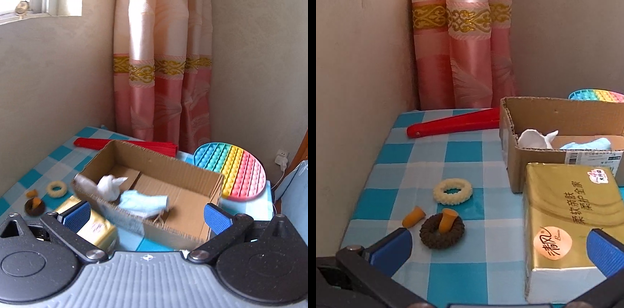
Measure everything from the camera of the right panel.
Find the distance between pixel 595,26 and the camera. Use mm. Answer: It's 1017 millimeters away.
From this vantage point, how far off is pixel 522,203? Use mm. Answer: I'd estimate 309 millimeters.
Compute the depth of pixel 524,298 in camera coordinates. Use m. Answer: Roughly 0.210 meters from the viewpoint.
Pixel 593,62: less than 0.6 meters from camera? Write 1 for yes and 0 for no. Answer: 0
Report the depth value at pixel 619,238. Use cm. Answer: I'd say 18.5 centimeters.
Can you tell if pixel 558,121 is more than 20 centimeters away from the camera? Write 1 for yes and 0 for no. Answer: 1
